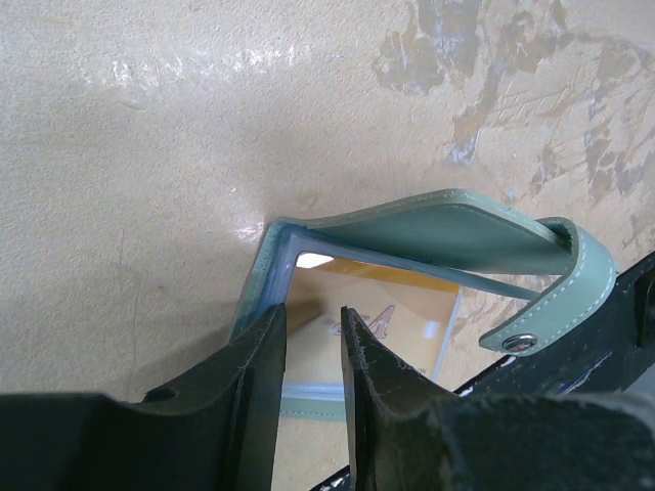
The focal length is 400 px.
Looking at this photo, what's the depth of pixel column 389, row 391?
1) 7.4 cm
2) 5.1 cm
1
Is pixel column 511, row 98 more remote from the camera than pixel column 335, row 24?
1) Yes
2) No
1
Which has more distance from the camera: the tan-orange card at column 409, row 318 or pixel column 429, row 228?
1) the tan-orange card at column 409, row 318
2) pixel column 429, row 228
1
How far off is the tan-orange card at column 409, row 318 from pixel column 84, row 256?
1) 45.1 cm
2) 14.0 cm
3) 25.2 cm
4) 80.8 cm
2
